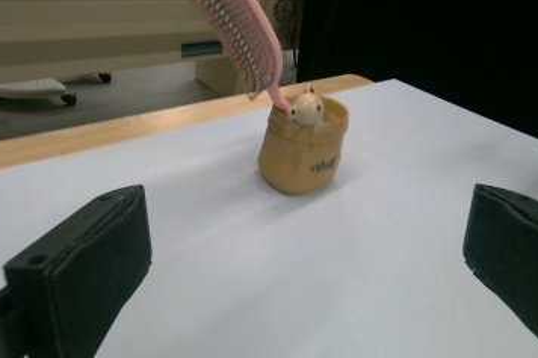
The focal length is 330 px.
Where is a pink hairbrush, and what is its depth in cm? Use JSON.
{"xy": [234, 15], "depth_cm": 23.4}
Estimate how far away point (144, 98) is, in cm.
184.9
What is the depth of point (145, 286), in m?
0.229
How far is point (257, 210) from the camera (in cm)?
30.6
